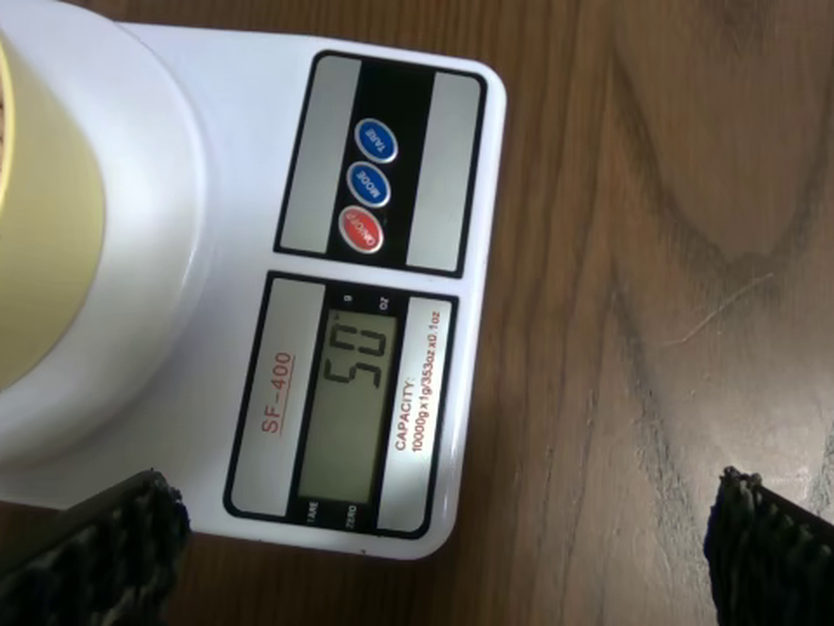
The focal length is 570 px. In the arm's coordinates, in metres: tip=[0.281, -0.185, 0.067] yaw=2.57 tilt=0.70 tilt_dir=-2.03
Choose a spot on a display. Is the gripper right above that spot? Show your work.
Display: pixel (355, 359)
Spot straight below the gripper: (470, 487)
Offset right in the image ≈ -0.031 m
Offset up in the image ≈ 0.036 m
Image right, in the arm's axes = (cos(yaw), sin(yaw)) = (cos(2.57), sin(2.57)) = (-0.841, 0.541)
Image up, in the arm's axes = (-sin(yaw), cos(yaw)) = (-0.541, -0.841)
Move = offset right × image right + offset up × image up = -0.031 × (-0.841, 0.541) + 0.036 × (-0.541, -0.841) = (0.007, -0.047) m
Target = tip + move = (0.281, -0.185) + (0.007, -0.047) = (0.288, -0.232) m
Length of the move = √(0.007² + (-0.047)²) = 0.048 m
Lined up (within 0.02 m)? 0.048 ≥ 0.02, so no
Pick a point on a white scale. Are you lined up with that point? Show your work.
White scale: pixel (256, 371)
Spot straight below the gripper: (470, 487)
Offset right in the image ≈ -0.059 m
Offset up in the image ≈ 0.032 m
Image right, in the arm's axes = (cos(yaw), sin(yaw)) = (cos(2.57), sin(2.57)) = (-0.841, 0.541)
Image up, in the arm's axes = (-sin(yaw), cos(yaw)) = (-0.541, -0.841)
Move = offset right × image right + offset up × image up = -0.059 × (-0.841, 0.541) + 0.032 × (-0.541, -0.841) = (0.032, -0.059) m
Target = tip + move = (0.281, -0.185) + (0.032, -0.059) = (0.313, -0.244) m
Length of the move = √(0.032² + (-0.059)²) = 0.067 m
Lined up (within 0.02 m)? 0.067 ≥ 0.02, so no
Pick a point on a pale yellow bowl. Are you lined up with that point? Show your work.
Pale yellow bowl: pixel (7, 313)
Spot straight below the gripper: (470, 487)
Offset right in the image ≈ -0.092 m
Offset up in the image ≈ 0.037 m
Image right, in the arm's axes = (cos(yaw), sin(yaw)) = (cos(2.57), sin(2.57)) = (-0.841, 0.541)
Image up, in the arm's axes = (-sin(yaw), cos(yaw)) = (-0.541, -0.841)
Move = offset right × image right + offset up × image up = -0.092 × (-0.841, 0.541) + 0.037 × (-0.541, -0.841) = (0.057, -0.081) m
Target = tip + move = (0.281, -0.185) + (0.057, -0.081) = (0.338, -0.266) m
Length of the move = √(0.057² + (-0.081)²) = 0.099 m
Lined up (within 0.02 m)? 0.099 ≥ 0.02, so no
